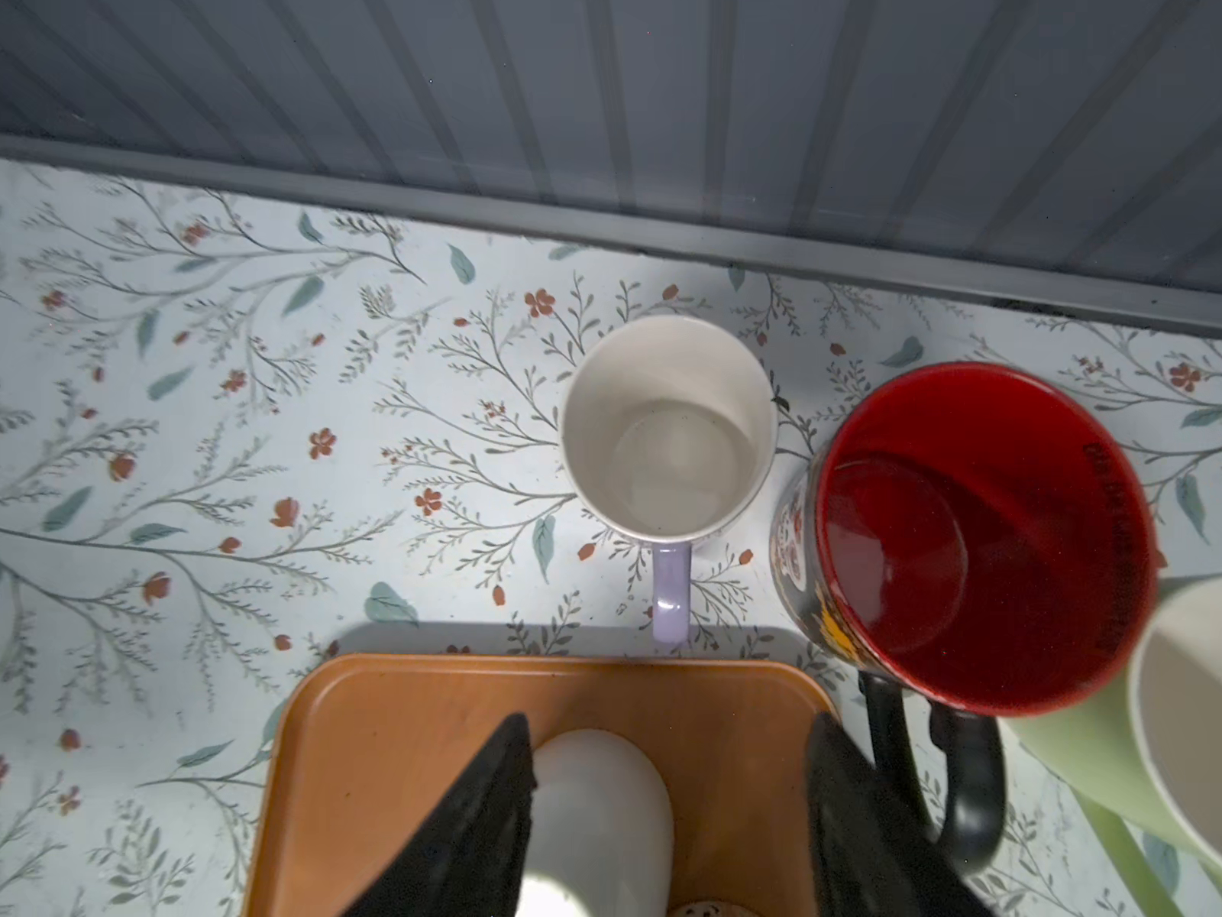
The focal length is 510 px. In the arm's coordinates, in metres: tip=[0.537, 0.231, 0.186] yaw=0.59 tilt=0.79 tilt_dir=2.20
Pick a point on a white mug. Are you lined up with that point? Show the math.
White mug: pixel (599, 793)
Where the gripper would land, going straight down: (680, 670)
Offset right in the image ~ -0.028 m
Offset up in the image ~ -0.033 m
Image right, in the arm's axes = (cos(yaw), sin(yaw)) = (cos(0.59), sin(0.59)) = (0.831, 0.556)
Image up, in the arm's axes = (-sin(yaw), cos(yaw)) = (-0.556, 0.831)
Move = offset right * image right + offset up * image up = -0.028 * (0.831, 0.556) + (-0.033) * (-0.556, 0.831) = (-0.005, -0.043) m
Target = tip + move = (0.537, 0.231) + (-0.005, -0.043) = (0.532, 0.188) m
Length of the move = sqrt((-0.005)**2 + (-0.043)**2) = 0.043 m
Lined up (within 0.02 m)? 0.043 >= 0.02, so no
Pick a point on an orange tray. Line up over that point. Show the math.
Orange tray: pixel (408, 714)
Where the gripper would land, going straight down: (680, 670)
Offset right in the image ~ -0.135 m
Offset up in the image ~ -0.018 m
Image right, in the arm's axes = (cos(yaw), sin(yaw)) = (cos(0.59), sin(0.59)) = (0.831, 0.556)
Image up, in the arm's axes = (-sin(yaw), cos(yaw)) = (-0.556, 0.831)
Move = offset right * image right + offset up * image up = -0.135 * (0.831, 0.556) + (-0.018) * (-0.556, 0.831) = (-0.102, -0.090) m
Target = tip + move = (0.537, 0.231) + (-0.102, -0.090) = (0.435, 0.141) m
Length of the move = sqrt((-0.102)**2 + (-0.090)**2) = 0.136 m
Lined up already (within 0.02 m)? 0.136 >= 0.02, so no
